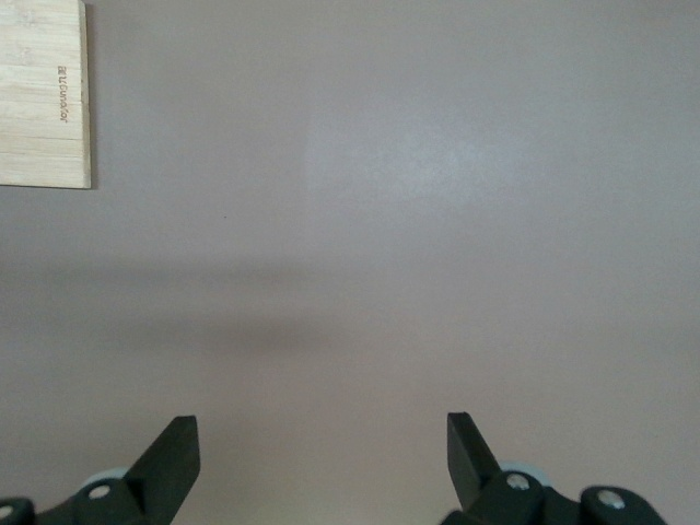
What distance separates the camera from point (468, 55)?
566 millimetres

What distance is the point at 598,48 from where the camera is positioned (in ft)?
1.86

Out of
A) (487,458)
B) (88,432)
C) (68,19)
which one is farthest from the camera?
(88,432)

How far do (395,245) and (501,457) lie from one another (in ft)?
1.21

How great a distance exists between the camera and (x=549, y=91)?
574 millimetres

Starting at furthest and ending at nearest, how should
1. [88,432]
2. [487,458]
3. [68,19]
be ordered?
1. [88,432]
2. [68,19]
3. [487,458]

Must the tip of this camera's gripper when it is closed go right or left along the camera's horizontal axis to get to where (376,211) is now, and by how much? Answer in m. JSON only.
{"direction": "right", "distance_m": 0.045}

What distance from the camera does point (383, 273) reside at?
1.993 ft

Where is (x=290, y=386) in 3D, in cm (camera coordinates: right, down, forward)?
(-9.3, 18.2, 63.0)

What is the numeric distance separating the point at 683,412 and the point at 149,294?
32.28 inches

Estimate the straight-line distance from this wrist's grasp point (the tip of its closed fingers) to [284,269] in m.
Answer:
0.45

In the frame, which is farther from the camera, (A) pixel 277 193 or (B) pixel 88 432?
(B) pixel 88 432

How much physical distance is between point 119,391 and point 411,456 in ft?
1.48

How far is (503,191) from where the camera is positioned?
0.59 metres

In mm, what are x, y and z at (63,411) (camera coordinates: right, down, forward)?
(-434, 222, 630)

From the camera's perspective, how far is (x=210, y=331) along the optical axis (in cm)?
61.7

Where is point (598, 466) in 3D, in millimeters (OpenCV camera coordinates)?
(383, 315, 653)

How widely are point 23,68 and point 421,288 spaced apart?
23.82 inches

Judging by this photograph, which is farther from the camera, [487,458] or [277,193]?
[277,193]

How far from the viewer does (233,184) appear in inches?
23.13

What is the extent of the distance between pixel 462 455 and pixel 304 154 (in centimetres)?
50.7

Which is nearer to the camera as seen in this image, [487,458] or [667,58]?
[487,458]

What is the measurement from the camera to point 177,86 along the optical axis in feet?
1.86

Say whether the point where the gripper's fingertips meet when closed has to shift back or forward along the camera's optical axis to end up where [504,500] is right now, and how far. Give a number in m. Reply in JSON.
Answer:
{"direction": "back", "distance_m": 0.065}

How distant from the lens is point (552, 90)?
0.57 metres

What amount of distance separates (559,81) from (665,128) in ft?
0.54

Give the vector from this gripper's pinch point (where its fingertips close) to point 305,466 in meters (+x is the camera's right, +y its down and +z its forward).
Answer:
(-0.062, 0.252, 0.485)
